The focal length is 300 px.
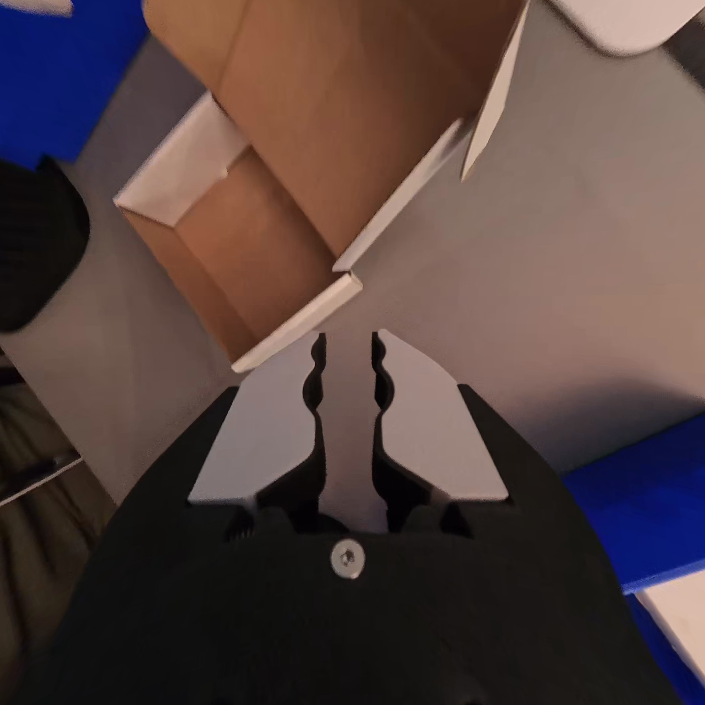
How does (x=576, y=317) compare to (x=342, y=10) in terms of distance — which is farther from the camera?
(x=576, y=317)

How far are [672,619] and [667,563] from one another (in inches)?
3.28

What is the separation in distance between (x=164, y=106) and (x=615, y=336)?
40.2 centimetres

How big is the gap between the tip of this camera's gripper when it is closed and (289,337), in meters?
0.080

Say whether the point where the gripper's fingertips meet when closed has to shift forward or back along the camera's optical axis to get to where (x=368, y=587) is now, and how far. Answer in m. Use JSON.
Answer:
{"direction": "back", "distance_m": 0.098}

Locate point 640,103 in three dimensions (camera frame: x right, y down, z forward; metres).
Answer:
(0.184, -0.159, 0.188)

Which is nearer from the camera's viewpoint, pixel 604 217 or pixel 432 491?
pixel 432 491

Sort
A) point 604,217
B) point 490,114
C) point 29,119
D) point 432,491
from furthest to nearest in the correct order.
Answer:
point 29,119
point 604,217
point 490,114
point 432,491

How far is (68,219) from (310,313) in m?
0.268

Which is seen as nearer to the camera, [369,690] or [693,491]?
[369,690]

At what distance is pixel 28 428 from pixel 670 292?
0.613 metres

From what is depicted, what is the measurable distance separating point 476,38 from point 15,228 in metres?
0.404

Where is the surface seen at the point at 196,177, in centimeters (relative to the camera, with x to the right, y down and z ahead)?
(-12.5, -13.9, 23.6)

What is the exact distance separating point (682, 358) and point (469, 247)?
0.157m

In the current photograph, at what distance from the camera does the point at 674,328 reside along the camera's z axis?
0.642 feet

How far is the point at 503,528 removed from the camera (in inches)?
2.28

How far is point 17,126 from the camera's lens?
0.231 metres

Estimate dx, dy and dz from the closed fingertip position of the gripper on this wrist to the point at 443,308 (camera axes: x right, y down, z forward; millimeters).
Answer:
(71, -27, 80)

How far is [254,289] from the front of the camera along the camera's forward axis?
254 millimetres

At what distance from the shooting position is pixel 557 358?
0.696 feet

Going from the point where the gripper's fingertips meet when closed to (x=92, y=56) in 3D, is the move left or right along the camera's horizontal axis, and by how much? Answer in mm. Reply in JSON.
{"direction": "left", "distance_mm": 205}

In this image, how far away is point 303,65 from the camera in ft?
0.521

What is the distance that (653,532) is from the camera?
13.7cm

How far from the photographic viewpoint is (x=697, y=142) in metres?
0.184

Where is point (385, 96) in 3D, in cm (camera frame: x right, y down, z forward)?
(1.6, -12.5, 14.4)

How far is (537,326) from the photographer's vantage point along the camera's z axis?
213 mm

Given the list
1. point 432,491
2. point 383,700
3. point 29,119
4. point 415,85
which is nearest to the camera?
point 383,700
